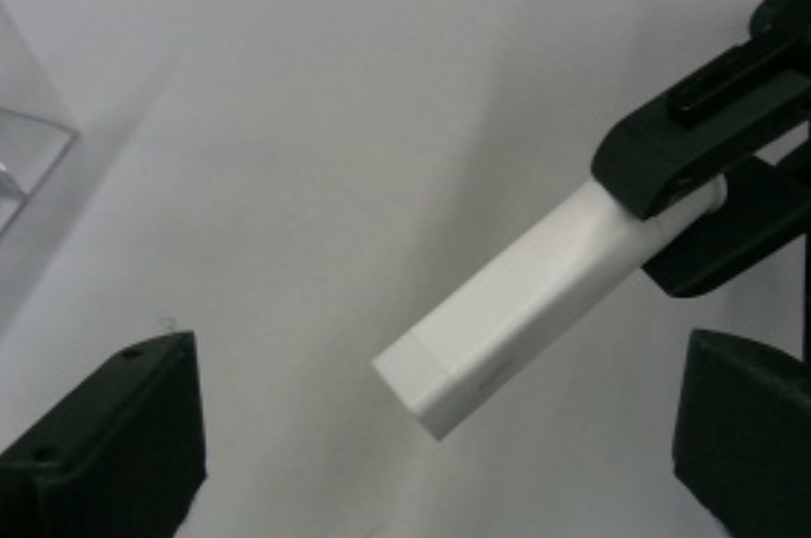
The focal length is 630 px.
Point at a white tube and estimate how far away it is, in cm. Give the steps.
Location: (479, 339)
Edge pixels: (518, 239), (581, 314)
Size in pixels = sqrt((581 - 518)**2 + (314 - 239)**2) = 98 px
Real size ~ 2.3 cm
Depth = focal length * real size / size in pixels = 630 * 2.3 / 98 = 14.8 cm
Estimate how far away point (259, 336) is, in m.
0.230
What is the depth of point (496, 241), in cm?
24.6
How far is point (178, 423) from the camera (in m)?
0.088
